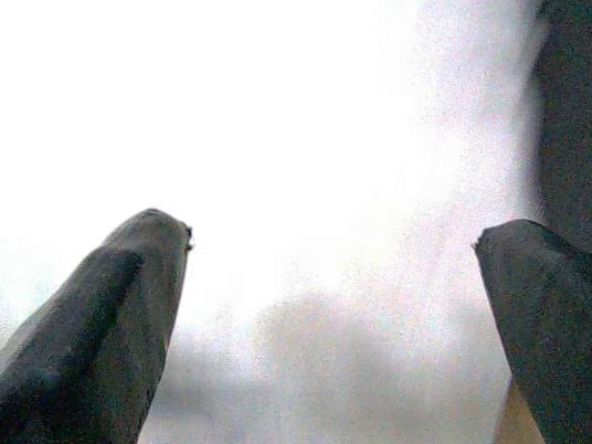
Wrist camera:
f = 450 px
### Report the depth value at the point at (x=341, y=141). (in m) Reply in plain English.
The point at (x=341, y=141) has a depth from the camera of 0.192m.

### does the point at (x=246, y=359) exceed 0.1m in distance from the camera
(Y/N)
Y.

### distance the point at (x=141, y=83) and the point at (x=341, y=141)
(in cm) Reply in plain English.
The 3D distance between the point at (x=141, y=83) and the point at (x=341, y=141) comes to 8.5cm.

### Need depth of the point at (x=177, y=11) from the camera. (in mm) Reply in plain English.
Relative to the camera, the point at (x=177, y=11) sits at a depth of 187mm.

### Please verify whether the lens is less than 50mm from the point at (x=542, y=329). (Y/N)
N.

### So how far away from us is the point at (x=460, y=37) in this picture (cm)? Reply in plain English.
The z-distance from the camera to the point at (x=460, y=37) is 23.7cm.

